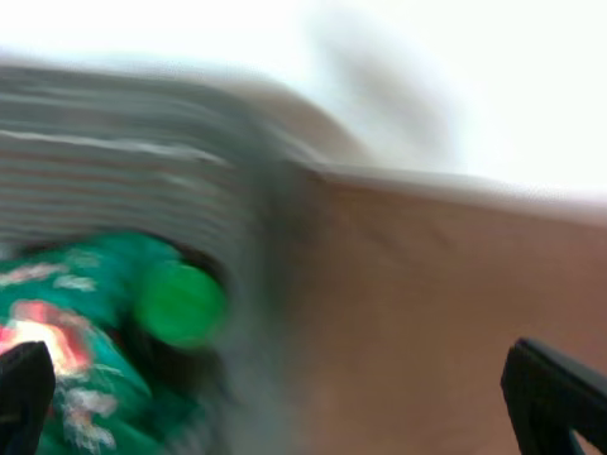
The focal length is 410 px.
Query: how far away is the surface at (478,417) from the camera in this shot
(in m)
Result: about 0.456 meters
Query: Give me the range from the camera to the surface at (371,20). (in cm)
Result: about 31.9 centimeters
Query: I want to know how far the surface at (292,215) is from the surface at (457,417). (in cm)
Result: about 29.2 centimeters
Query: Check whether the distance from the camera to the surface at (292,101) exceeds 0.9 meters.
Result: nope
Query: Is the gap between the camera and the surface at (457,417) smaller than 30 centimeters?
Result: nope
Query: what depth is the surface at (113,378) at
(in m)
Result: about 0.371 meters
